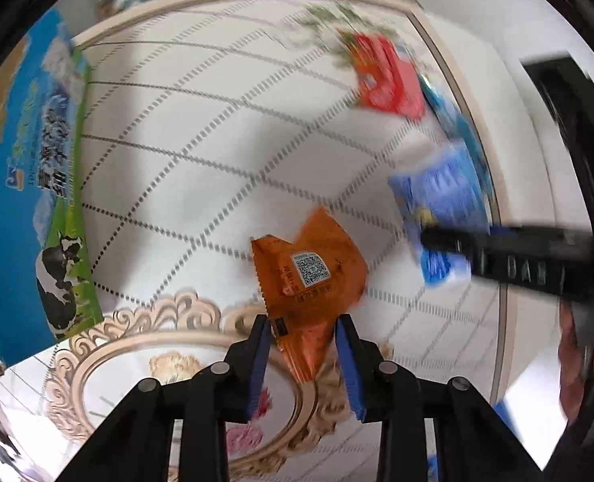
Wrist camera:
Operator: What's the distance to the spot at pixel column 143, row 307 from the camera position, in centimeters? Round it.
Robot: Roughly 16 centimeters.
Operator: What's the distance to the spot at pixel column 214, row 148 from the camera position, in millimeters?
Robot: It's roughly 175 millimeters from the lens.
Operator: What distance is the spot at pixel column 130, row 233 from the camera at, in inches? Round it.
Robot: Roughly 6 inches.
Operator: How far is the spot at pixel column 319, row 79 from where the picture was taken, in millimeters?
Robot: 195 millimeters, roughly.
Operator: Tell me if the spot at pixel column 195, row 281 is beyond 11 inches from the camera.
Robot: no
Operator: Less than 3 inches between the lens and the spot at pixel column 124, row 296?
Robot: no
